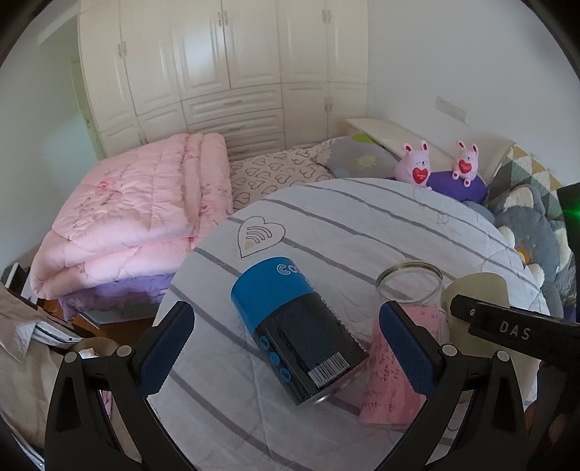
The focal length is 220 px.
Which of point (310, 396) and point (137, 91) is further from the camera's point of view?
point (137, 91)

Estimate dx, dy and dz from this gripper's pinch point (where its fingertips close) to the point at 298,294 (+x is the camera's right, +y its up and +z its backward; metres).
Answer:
(0.010, -0.005, -0.026)

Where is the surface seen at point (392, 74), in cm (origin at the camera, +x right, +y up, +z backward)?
(81.5, 125.5, -120.8)

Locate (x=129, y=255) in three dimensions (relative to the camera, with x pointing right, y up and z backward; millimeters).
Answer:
(-512, -53, -602)

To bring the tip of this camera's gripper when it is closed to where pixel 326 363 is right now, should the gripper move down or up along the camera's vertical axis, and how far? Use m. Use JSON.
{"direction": "down", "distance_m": 0.041}

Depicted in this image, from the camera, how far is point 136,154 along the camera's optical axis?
1016mm

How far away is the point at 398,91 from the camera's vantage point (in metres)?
1.24

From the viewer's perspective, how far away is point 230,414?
0.14 meters

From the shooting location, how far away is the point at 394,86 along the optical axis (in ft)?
4.11

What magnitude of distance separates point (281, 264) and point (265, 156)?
4.514ft

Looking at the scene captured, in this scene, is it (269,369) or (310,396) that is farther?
(269,369)

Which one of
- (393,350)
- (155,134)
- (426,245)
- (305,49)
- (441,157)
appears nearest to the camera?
(393,350)

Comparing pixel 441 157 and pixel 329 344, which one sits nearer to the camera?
pixel 329 344

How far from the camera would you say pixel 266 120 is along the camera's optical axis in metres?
1.64

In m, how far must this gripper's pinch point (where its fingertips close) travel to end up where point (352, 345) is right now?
0.06

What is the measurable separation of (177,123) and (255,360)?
1826 millimetres

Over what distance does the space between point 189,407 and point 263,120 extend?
6.086 ft

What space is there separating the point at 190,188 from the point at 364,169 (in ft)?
2.55

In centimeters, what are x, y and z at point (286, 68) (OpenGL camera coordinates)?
(0.9, 132.5, -136.5)

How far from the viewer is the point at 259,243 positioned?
0.27 metres

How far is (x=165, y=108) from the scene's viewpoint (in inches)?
52.63

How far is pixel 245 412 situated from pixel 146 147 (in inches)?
54.82

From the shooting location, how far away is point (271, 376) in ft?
0.54

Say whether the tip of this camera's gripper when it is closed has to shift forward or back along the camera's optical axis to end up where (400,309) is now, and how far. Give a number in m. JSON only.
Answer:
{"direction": "back", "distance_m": 0.038}

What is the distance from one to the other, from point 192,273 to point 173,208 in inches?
19.48

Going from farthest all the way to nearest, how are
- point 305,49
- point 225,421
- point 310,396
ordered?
point 305,49
point 225,421
point 310,396

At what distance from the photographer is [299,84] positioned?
4.867 feet
